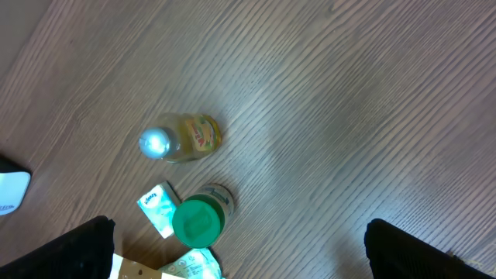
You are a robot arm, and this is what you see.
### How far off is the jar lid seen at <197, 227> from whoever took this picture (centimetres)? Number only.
32.4

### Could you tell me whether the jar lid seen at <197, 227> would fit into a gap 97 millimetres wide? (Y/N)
Y.

